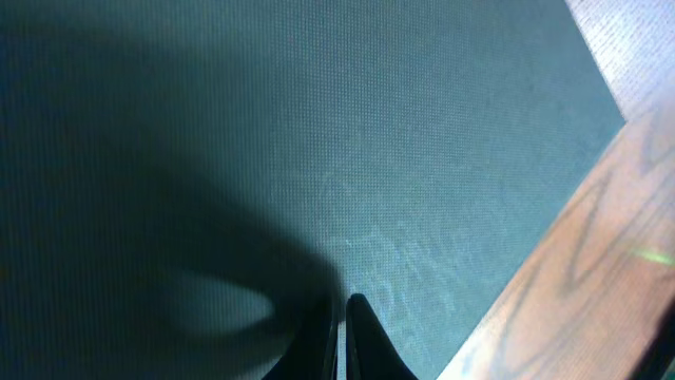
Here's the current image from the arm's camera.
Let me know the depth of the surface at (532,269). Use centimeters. 27.0cm.
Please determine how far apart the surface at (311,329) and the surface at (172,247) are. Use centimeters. 4.3cm.
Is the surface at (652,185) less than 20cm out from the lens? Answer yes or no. No.
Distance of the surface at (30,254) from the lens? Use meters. 0.076m.
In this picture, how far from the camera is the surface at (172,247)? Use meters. 0.088m.
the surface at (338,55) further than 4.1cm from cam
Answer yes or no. Yes.
